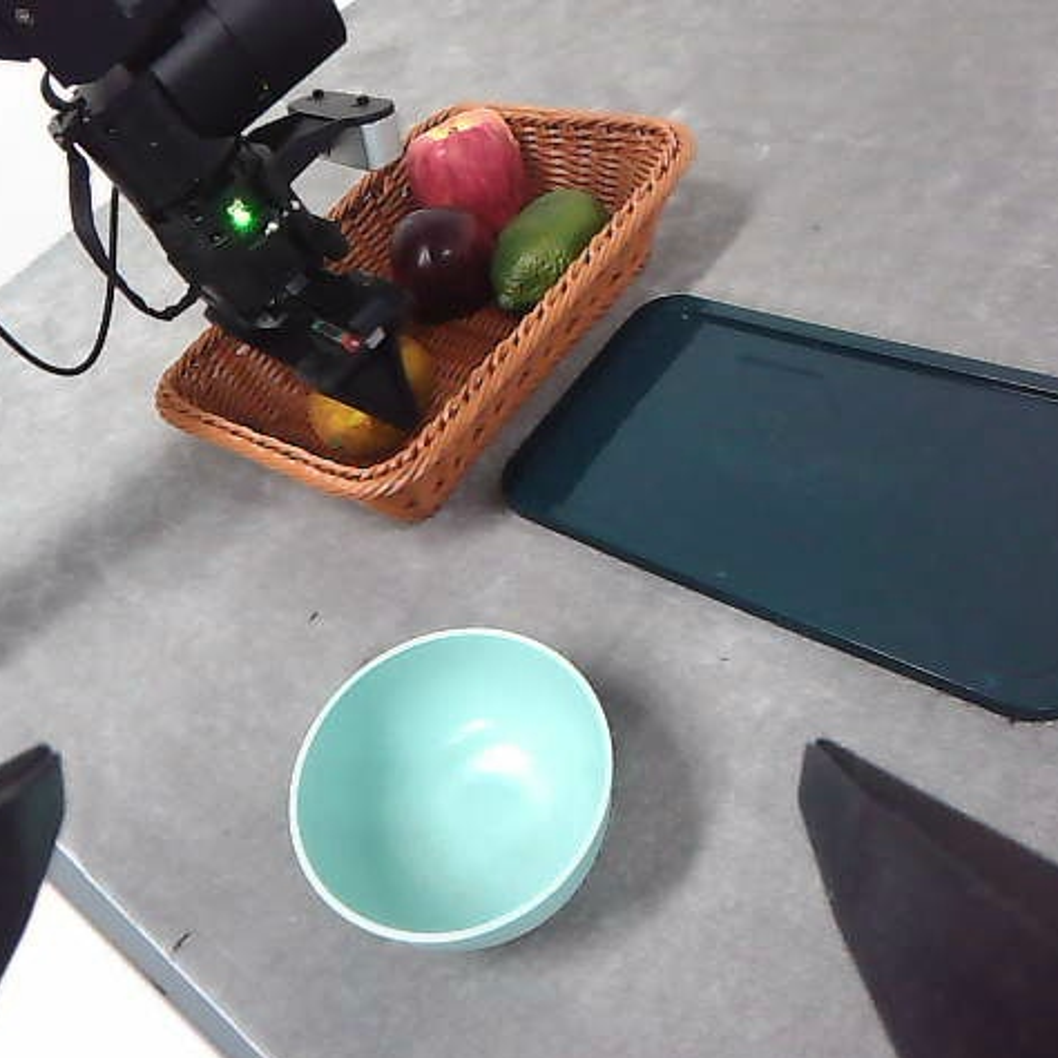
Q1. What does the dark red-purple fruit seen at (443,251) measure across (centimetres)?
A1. 5.5 cm, roughly.

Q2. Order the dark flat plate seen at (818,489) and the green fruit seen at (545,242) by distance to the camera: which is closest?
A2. the dark flat plate

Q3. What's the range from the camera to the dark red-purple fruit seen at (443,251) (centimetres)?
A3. 55.2 cm from the camera.

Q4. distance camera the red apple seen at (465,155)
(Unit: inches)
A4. I'd say 22.8 in.

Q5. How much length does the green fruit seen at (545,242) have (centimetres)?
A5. It comes to about 7.4 cm.

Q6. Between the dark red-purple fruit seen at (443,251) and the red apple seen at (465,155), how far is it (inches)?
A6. About 2.7 in apart.

